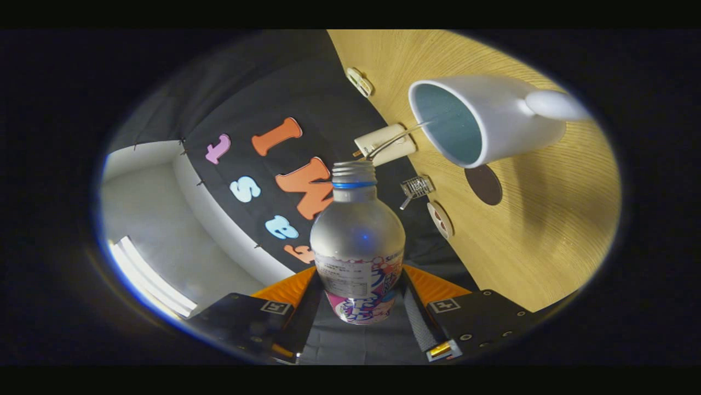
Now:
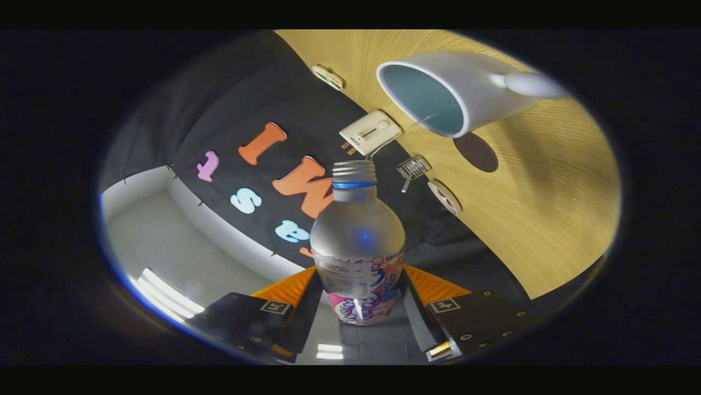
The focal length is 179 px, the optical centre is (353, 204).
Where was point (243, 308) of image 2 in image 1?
on the gripper
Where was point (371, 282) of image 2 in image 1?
moved
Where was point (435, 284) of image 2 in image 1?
on the gripper
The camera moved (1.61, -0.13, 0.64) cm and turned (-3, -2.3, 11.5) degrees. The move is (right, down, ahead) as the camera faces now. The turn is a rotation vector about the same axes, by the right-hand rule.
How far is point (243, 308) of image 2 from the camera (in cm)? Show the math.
Same point in image 1: it moves with the camera, so can't triangulate
Depth ≈ 6.3 cm
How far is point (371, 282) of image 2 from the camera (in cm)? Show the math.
Same point in image 1: it moved, so can't triangulate
Depth ≈ 10.1 cm
